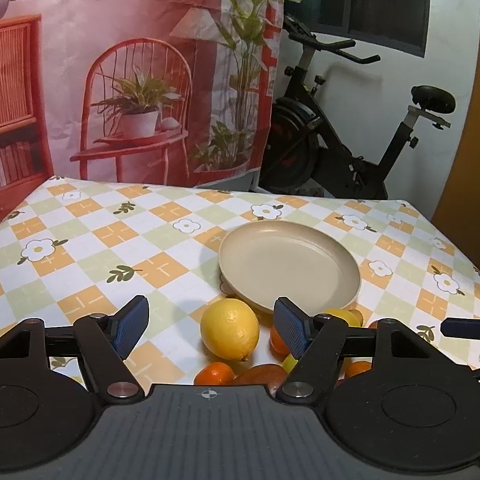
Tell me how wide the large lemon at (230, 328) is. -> Approx. 5.5 cm
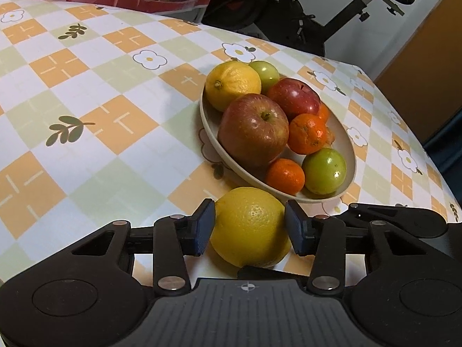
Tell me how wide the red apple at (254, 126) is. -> Approx. 5.9 cm
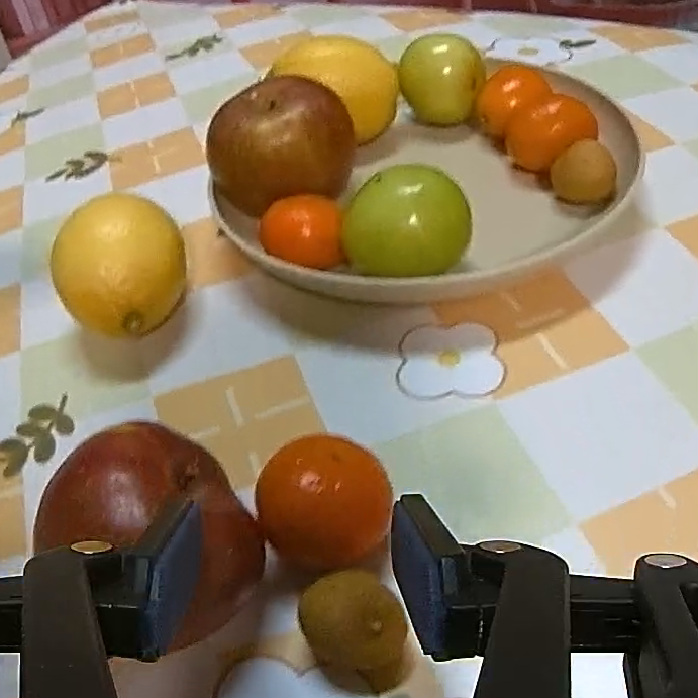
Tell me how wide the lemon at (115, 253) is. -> Approx. 5.4 cm
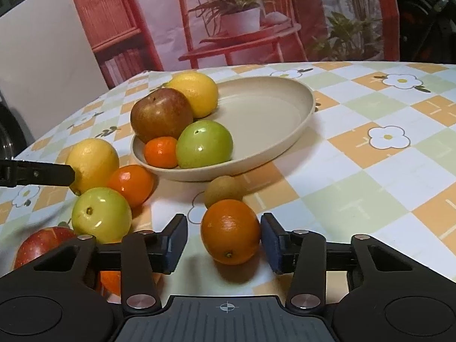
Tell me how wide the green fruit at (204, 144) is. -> Approx. 4.6 cm
